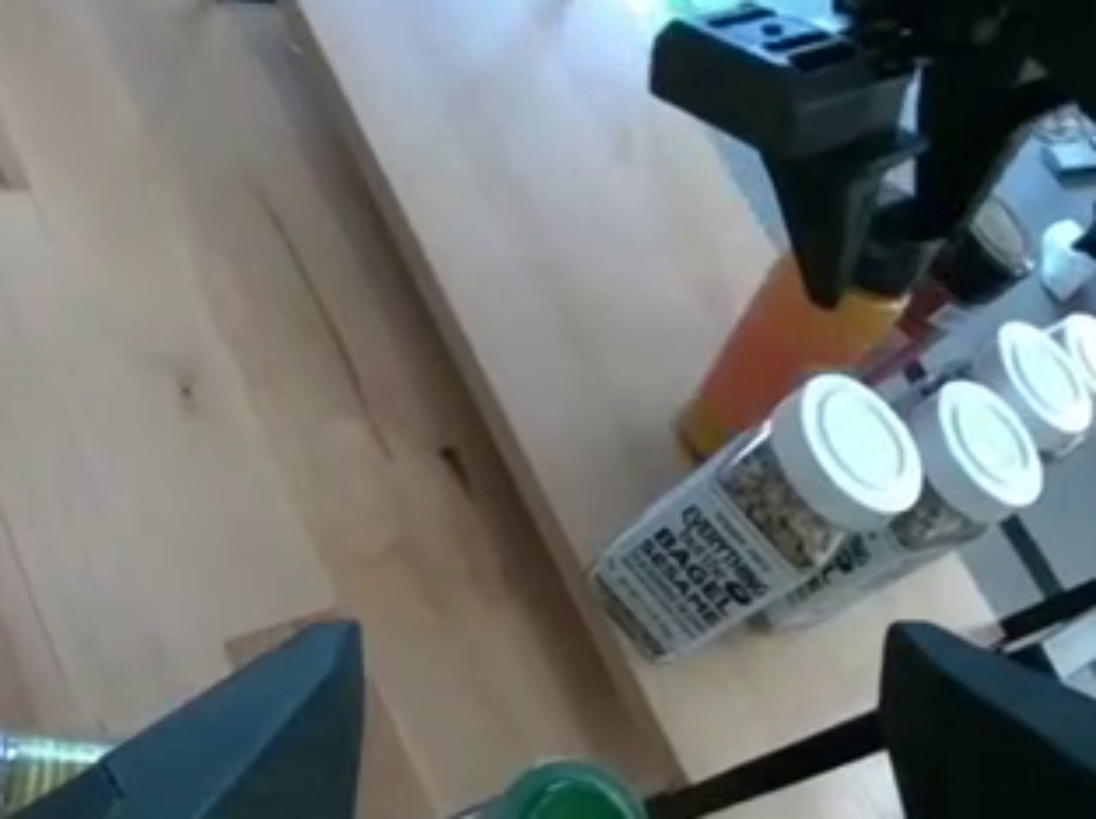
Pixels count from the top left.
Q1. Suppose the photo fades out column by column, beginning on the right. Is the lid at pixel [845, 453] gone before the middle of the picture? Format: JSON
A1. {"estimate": "yes"}

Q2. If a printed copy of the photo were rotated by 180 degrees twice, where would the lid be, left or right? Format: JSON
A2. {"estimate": "right"}

